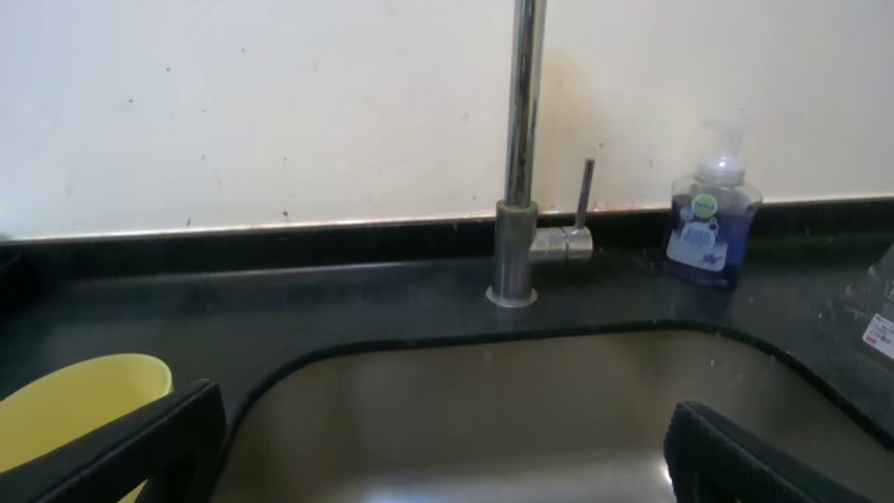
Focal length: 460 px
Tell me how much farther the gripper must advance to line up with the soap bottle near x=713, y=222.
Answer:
around 12.5 in
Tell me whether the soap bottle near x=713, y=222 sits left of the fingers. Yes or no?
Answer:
no
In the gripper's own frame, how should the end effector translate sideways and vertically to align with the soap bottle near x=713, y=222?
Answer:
right by 9.4 in / down by 3.7 in
